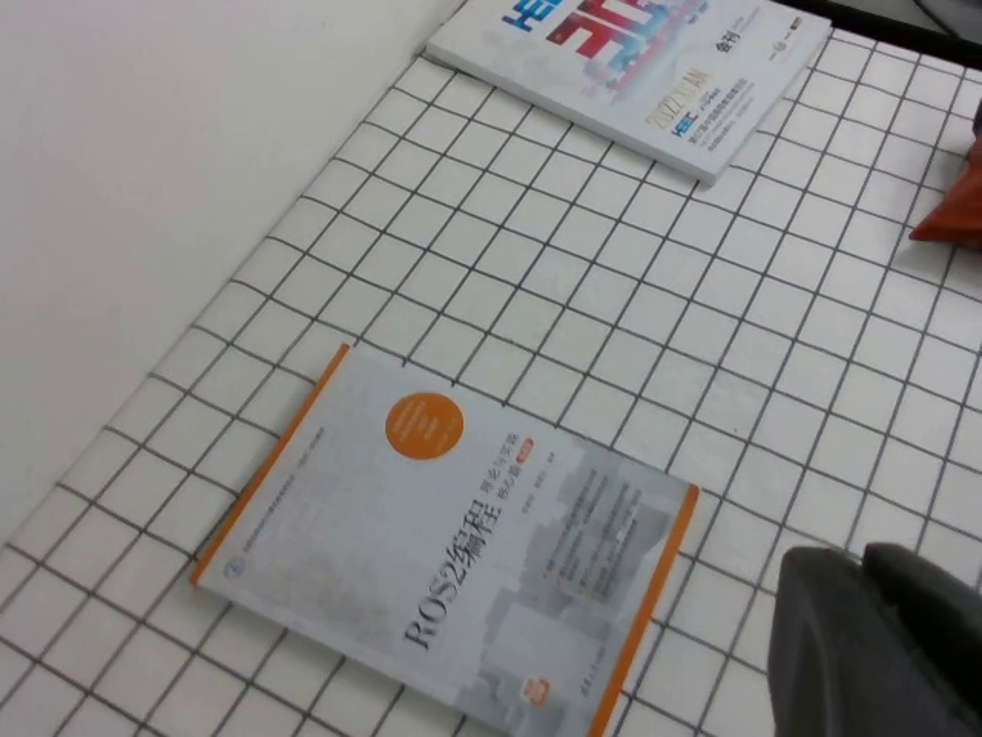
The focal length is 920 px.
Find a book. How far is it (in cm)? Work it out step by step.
Pixel: (468, 548)
Opposite edges: (265, 465), (644, 628)
Apparent size = √((644 - 265)² + (628 - 465)²) = 413 px
True size ≈ 25.8 cm
Depth = focal length × true size / apparent size = 920 × 25.8 / 413 = 57.5 cm
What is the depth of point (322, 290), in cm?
69.6
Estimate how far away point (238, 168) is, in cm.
65.2
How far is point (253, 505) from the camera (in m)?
0.59
